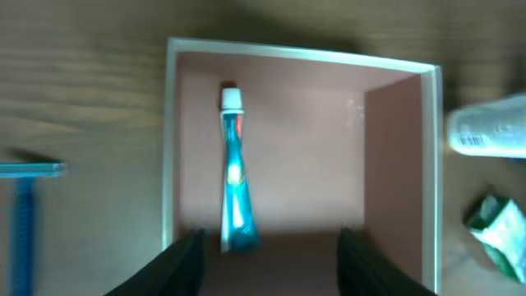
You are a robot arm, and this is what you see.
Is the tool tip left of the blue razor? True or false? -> False.
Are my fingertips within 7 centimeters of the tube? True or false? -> False.
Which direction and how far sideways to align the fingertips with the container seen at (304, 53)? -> Right 2.8 centimeters.
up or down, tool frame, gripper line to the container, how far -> Up 5.0 centimeters.
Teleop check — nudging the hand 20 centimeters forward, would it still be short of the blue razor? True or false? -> False.
